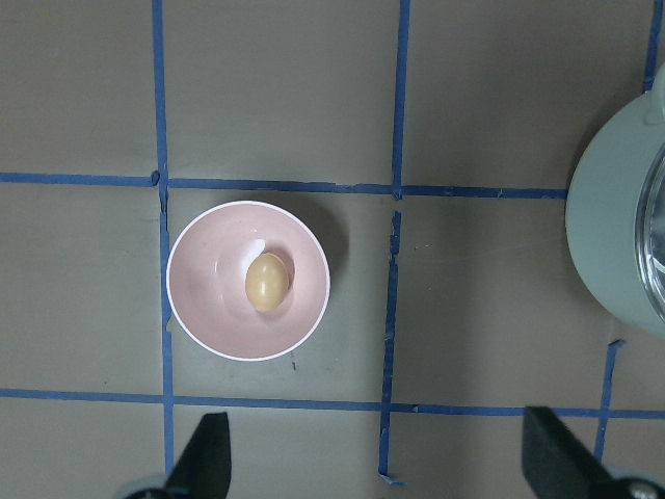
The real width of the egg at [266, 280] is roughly 4 centimeters.
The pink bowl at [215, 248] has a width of 15 centimeters.
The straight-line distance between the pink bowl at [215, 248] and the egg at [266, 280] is 7 centimeters.
